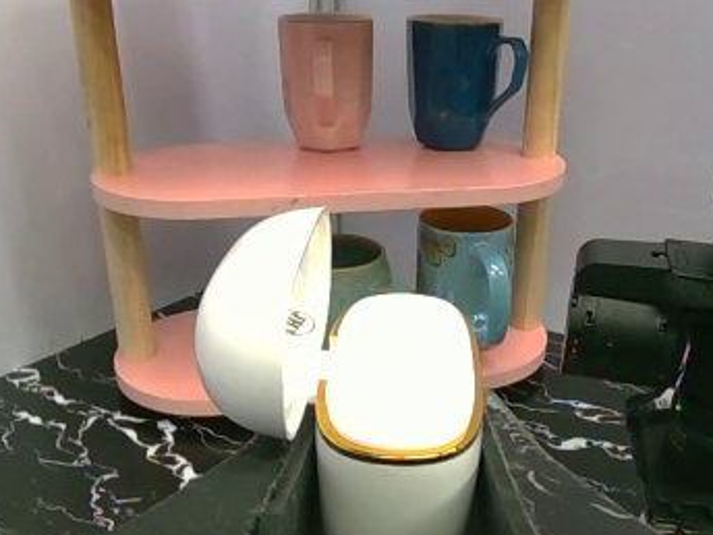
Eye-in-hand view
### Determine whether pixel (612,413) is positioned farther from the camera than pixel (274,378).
Yes

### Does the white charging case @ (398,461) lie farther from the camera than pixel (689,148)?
No

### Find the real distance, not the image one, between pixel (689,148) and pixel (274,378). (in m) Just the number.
0.732

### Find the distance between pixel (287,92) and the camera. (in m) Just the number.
0.710

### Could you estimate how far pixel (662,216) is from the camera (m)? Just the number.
0.790

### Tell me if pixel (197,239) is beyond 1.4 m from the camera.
No

